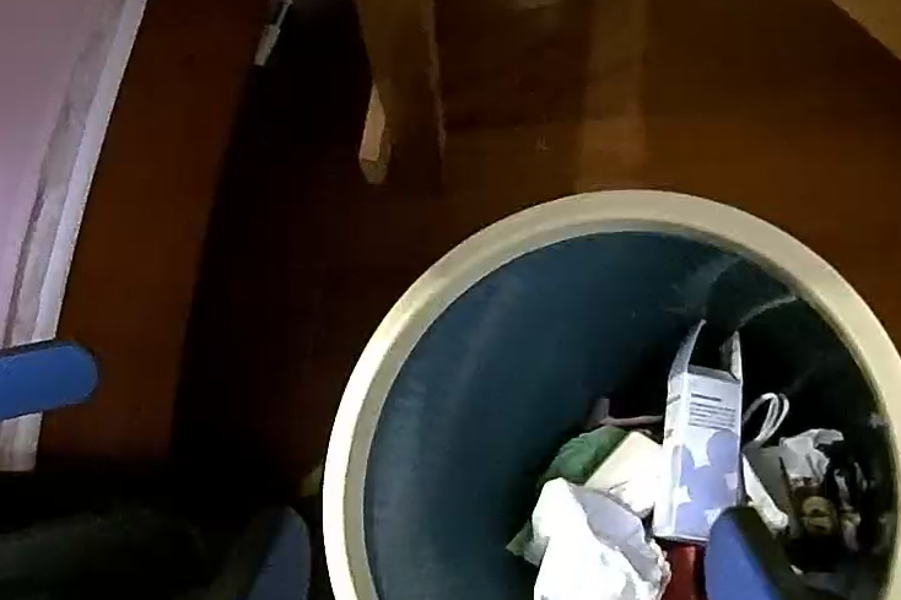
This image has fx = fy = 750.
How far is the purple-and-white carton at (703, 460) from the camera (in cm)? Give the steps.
Real size ≈ 9.1 cm
Edge pixels: (694, 544), (713, 368)
Apparent size = sqrt((713 - 694)^2 + (544 - 368)^2) = 177 px
Depth = focal length * real size / apparent size = 750 * 9.1 / 177 = 38.6 cm
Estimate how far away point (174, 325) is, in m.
0.53
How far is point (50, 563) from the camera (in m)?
0.09
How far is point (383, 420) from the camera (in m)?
0.32
